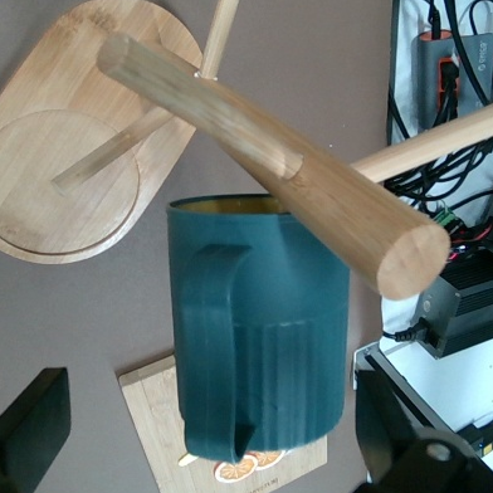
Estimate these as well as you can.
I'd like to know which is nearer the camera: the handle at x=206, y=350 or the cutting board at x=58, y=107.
The handle is closest.
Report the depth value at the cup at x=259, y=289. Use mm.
Roughly 174 mm.
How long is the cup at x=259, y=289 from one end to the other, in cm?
My estimate is 10.1 cm.
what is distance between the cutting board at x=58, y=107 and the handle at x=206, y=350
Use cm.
Close to 24.4 cm.
